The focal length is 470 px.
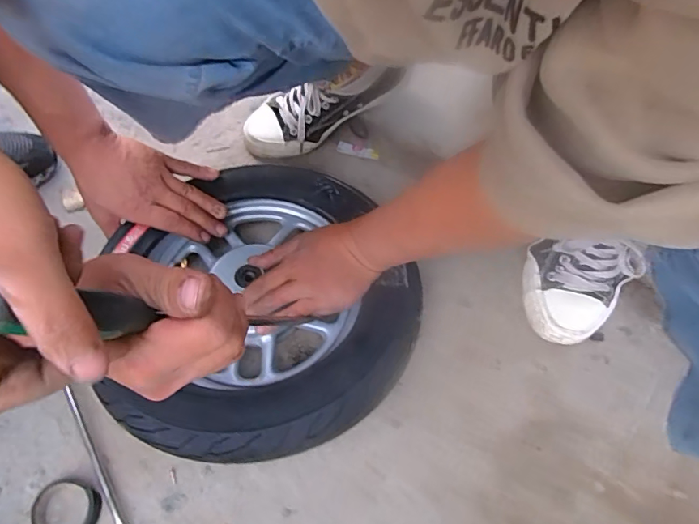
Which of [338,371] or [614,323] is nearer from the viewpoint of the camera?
[338,371]

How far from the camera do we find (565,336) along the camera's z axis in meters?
0.529

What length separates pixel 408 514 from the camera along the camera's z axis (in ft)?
1.493

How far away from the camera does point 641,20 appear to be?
0.153 m

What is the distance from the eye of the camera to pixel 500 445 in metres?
0.495

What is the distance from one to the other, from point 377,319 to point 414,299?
4.7cm

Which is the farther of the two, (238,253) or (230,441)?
(238,253)

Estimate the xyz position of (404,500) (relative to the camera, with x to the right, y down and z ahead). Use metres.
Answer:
(0.052, 0.236, 0.462)

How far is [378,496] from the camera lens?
1.513 feet

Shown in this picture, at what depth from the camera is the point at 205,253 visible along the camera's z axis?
0.552m

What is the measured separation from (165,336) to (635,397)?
0.501m

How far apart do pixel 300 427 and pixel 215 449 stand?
0.244ft

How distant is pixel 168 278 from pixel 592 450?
0.463 m

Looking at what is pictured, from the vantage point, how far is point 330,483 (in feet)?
1.517

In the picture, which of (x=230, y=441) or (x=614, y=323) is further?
(x=614, y=323)

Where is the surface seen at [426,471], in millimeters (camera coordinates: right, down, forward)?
(75, 214, 477)

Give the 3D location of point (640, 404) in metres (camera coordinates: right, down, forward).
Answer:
(0.301, 0.151, 0.521)

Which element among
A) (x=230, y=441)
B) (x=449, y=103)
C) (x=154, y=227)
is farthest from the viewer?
(x=449, y=103)

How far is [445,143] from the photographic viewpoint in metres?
0.654

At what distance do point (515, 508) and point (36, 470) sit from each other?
0.491m

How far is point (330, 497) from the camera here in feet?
1.497

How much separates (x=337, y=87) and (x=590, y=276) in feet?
1.166

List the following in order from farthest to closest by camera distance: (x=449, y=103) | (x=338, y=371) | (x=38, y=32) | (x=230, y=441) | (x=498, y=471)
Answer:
(x=449, y=103) > (x=498, y=471) > (x=338, y=371) > (x=230, y=441) > (x=38, y=32)
